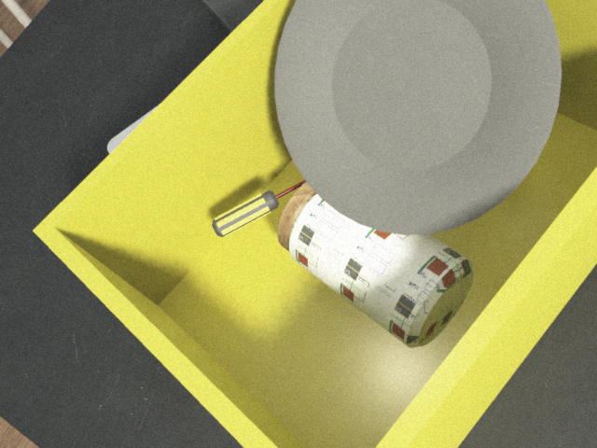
The depth of the jar at 377,268 is 46.4 cm.
The nearer to the camera, of the plate at 417,105 and the screwdriver at 248,212, is the plate.
Along the camera's viewing axis, point 595,272 is 50.4 cm out.
Point 282,168 sits 62.4 cm from the camera.
